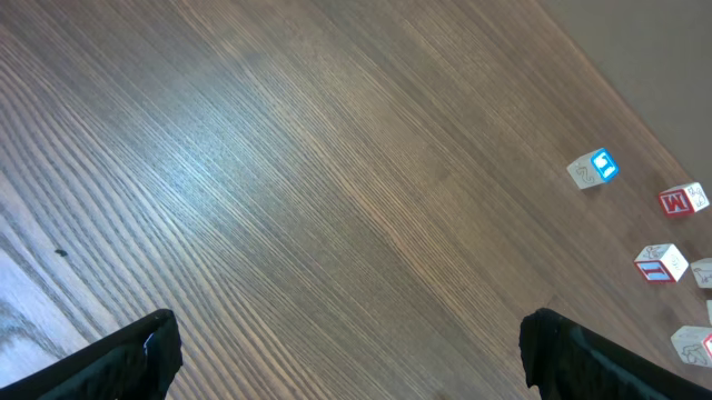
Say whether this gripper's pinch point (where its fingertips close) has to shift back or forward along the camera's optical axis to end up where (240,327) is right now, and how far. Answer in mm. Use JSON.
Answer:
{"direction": "forward", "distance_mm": 179}

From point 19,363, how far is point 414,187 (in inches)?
12.55

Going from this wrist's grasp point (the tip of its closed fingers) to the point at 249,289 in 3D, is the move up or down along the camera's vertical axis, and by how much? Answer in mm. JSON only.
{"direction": "down", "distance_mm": 36}

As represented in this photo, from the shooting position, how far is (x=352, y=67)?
360mm

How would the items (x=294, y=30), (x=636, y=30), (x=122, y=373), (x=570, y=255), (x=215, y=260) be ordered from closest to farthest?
(x=122, y=373), (x=215, y=260), (x=294, y=30), (x=570, y=255), (x=636, y=30)

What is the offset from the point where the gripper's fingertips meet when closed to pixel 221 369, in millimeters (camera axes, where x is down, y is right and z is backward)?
(90, -99, -169)

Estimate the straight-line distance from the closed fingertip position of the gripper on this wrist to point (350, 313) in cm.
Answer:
21.4

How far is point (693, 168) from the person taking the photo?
0.47 meters

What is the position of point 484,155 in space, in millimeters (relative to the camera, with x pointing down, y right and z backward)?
(-49, 133, -380)

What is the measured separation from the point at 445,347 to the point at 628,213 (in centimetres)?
28.5

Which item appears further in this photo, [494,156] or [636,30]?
[636,30]

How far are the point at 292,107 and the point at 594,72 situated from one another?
399 mm

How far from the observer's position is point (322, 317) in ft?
0.96

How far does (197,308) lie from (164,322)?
0.20 meters

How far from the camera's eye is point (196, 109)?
305 mm

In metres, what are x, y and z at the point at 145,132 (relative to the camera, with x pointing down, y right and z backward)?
(-0.055, -0.171, -0.288)

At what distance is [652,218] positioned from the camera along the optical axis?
43.0 centimetres

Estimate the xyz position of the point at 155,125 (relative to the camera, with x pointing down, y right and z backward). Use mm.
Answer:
(-62, -165, -292)

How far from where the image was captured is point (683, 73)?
1.340 ft

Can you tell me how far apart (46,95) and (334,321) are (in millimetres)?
285

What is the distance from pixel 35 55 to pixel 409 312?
366 mm

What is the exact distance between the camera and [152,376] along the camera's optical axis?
0.273ft

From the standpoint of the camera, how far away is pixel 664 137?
464 mm

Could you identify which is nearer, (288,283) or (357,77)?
(288,283)

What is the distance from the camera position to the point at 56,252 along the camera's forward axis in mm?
252

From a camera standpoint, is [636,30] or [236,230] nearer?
[236,230]

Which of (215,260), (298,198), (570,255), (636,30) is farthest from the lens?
(636,30)
